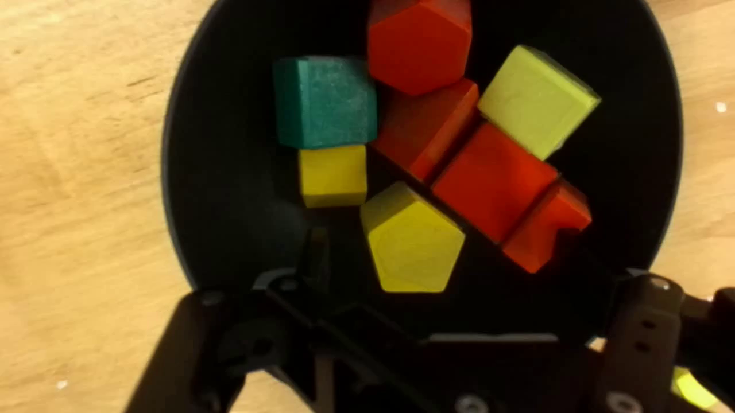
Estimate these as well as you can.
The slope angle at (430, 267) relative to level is 2°.
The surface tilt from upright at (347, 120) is 66°.
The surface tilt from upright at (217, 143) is 24°.
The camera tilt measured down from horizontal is 75°.
